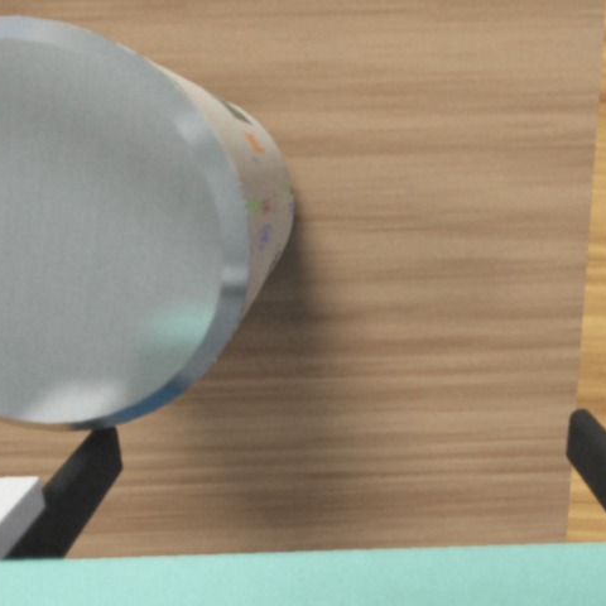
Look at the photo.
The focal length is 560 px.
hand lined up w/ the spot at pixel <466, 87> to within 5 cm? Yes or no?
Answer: No.
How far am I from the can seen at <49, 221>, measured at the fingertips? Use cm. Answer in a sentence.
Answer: The gap between the jaw tips and the can seen at <49, 221> is about 7.8 cm.
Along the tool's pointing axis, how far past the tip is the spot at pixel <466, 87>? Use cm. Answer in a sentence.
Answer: The remaining forward travel before the fingers are even with the spot at pixel <466, 87> is 8.8 cm.
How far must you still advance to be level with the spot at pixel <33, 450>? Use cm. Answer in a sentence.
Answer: To be level with the spot at pixel <33, 450>, the gripper must still advance 8.4 cm.
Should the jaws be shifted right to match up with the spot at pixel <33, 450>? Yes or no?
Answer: No.
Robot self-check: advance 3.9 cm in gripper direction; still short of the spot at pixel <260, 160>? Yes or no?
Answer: No.
